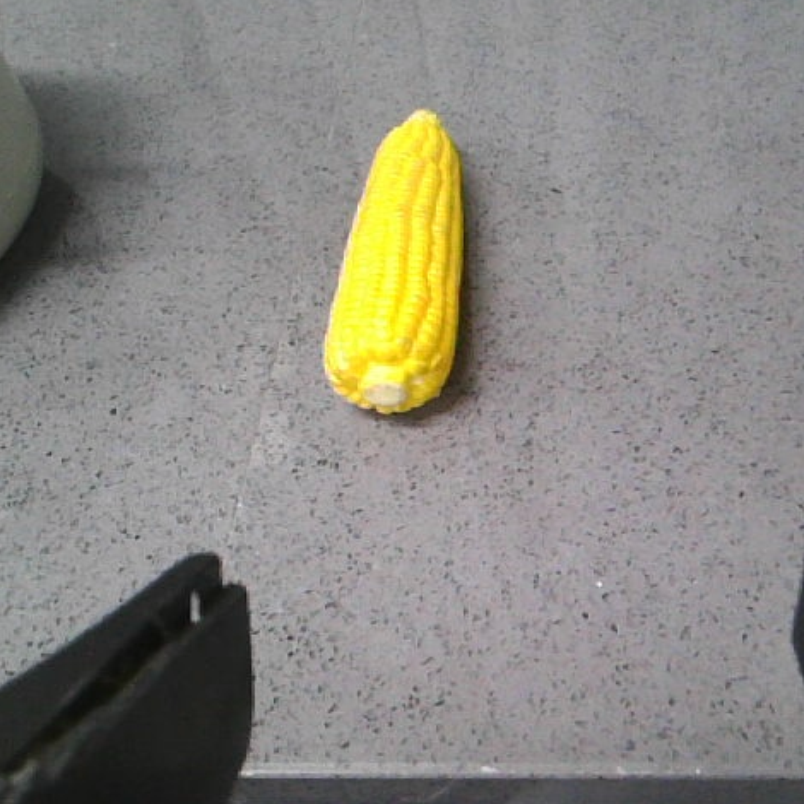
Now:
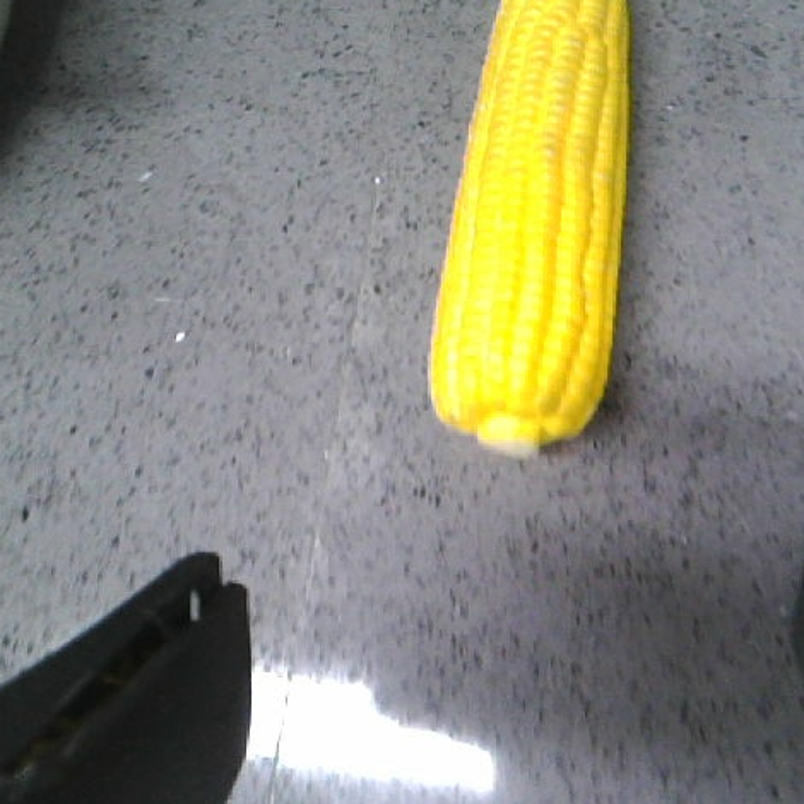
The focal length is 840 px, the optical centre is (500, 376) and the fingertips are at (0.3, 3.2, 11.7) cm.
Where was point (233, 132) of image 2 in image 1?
[188, 266]
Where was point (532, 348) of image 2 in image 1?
[391, 310]
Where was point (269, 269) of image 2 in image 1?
[210, 340]
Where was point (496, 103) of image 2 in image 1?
[367, 199]
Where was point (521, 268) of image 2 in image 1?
[383, 270]
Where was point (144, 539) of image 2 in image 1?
[99, 518]
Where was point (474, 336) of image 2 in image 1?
[352, 313]
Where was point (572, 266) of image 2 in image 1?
[419, 269]
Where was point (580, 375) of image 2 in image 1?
[428, 329]
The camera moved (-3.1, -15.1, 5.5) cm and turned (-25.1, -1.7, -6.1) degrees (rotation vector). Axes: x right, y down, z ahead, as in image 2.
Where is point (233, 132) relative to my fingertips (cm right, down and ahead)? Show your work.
Same point in image 1: (188, 266)
Lens distortion: small
With the camera's turn undone = (188, 266) rotated by (25.1, 1.7, 6.1) degrees = (199, -196)
Disparity in y = -196 - 132 = -328 px
Pixels from centre = -196 - 376 = -572 px
Depth = (focal length · move down - pixels from centre · move ahead) / disparity = (840 · (-15.1) - (-572) · 5.5) / (-328) = (-12684 - (-3146)) / (-328) = -9538 / (-328) = 29.1 cm
Right of the camera = (x - centre x) · depth / focal length = (233 - 500) · 29.1 / 840 = -9.2 cm
Down from the camera = (y - centre y) · depth / focal length = (132 - 376) · 29.1 / 840 = -8.5 cm
From the fingertips = (right, down, depth) - fingertips = (-9.2, -8.5, 29.1) - (0.3, 3.2, 11.7) = (-9.5, -11.7, 17.4) cm
Between the fingers? no
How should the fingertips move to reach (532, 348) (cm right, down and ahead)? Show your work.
Same point in image 1: (391, 310)
Lens distortion: small
With the camera's turn undone = (391, 310) rotated by (25.1, 1.7, 6.1) degrees = (433, -112)
Disparity in y = -112 - 348 = -460 px
Pixels from centre = -112 - 376 = -488 px
Depth = (focal length · move down - pixels from centre · move ahead) / disparity = (840 · (-15.1) - (-488) · 5.5) / (-460) = (-12684 - (-2684)) / (-460) = -10000 / (-460) = 21.7 cm
Right of the camera = (x - centre x) · depth / focal length = (532 - 500) · 21.7 / 840 = 0.8 cm
Down from the camera = (y - centre y) · depth / focal length = (348 - 376) · 21.7 / 840 = -0.7 cm
From the fingertips = (right, down, depth) - fingertips = (0.8, -0.7, 21.7) - (0.3, 3.2, 11.7) = (0.5, -3.9, 10.0) cm
Between the fingers? no
